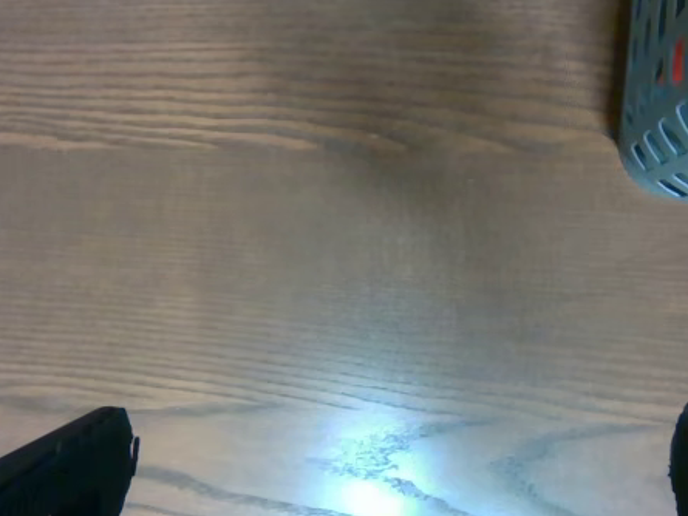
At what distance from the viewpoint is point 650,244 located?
325mm

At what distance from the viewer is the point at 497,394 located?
13.06 inches

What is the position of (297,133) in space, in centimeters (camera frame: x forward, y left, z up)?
(36.4, 3.3, 8.9)

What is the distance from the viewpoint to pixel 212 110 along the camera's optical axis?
374mm

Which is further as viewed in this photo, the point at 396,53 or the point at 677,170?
the point at 396,53

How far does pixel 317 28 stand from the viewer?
1.205ft

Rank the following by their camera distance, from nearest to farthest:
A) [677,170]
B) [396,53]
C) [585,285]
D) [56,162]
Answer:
1. [677,170]
2. [585,285]
3. [396,53]
4. [56,162]

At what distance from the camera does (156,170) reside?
37.6 centimetres

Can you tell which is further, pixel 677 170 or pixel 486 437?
pixel 486 437

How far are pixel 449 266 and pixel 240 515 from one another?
0.225 meters

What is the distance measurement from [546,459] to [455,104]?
250 millimetres

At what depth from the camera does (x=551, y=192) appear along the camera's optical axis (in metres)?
0.337

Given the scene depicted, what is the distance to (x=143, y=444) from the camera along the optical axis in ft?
1.192

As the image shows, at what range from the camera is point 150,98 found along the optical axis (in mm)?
381

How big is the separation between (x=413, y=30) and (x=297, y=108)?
3.96 inches

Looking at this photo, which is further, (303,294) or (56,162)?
(56,162)

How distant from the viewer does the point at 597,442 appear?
0.321 m

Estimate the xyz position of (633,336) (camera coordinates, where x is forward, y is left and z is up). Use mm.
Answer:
(322, -192, -52)

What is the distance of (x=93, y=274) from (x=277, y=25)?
0.228 m

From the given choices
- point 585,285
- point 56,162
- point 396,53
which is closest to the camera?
point 585,285

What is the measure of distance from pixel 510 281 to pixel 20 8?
42.6cm

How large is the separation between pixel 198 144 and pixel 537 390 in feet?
0.966

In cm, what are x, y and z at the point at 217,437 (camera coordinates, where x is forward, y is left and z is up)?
(35.6, 8.9, -12.7)
